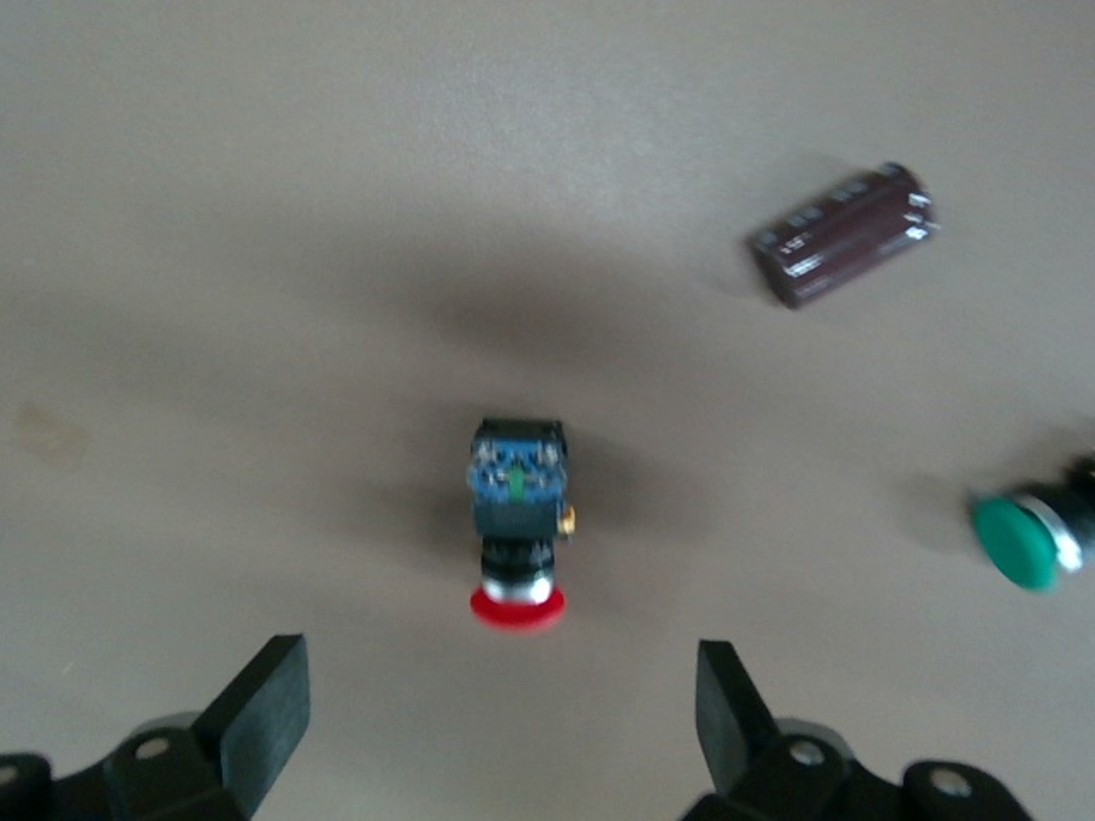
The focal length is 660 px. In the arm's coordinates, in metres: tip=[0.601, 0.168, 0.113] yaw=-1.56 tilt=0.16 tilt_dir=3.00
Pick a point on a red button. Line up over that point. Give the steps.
Red button: pixel (517, 536)
Spot straight below the gripper: (525, 513)
Offset right in the image ~ -0.003 m
Offset up in the image ~ -0.009 m
Image right, in the arm's axes = (cos(yaw), sin(yaw)) = (cos(-1.56), sin(-1.56)) = (0.011, -1.000)
Image up, in the arm's axes = (-sin(yaw), cos(yaw)) = (1.000, 0.011)
Move = offset right * image right + offset up * image up = -0.003 * (0.011, -1.000) + (-0.009) * (1.000, 0.011) = (-0.009, 0.003) m
New position = tip + move = (0.601, 0.168) + (-0.009, 0.003) = (0.592, 0.171) m
Distance to move = sqrt((-0.009)**2 + 0.003**2) = 0.009 m
Lined up already (within 0.02 m)? 0.009 < 0.02, so yes
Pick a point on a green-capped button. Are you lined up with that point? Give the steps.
Green-capped button: pixel (1025, 539)
Spot straight below the gripper: (525, 513)
Offset right in the image ~ 0.191 m
Offset up in the image ~ -0.014 m
Image right, in the arm's axes = (cos(yaw), sin(yaw)) = (cos(-1.56), sin(-1.56)) = (0.011, -1.000)
Image up, in the arm's axes = (-sin(yaw), cos(yaw)) = (1.000, 0.011)
Move = offset right * image right + offset up * image up = 0.191 * (0.011, -1.000) + (-0.014) * (1.000, 0.011) = (-0.012, -0.191) m
New position = tip + move = (0.601, 0.168) + (-0.012, -0.191) = (0.589, -0.023) m
Distance to move = sqrt((-0.012)**2 + (-0.191)**2) = 0.191 m
Lined up (within 0.02 m)? 0.191 >= 0.02, so no
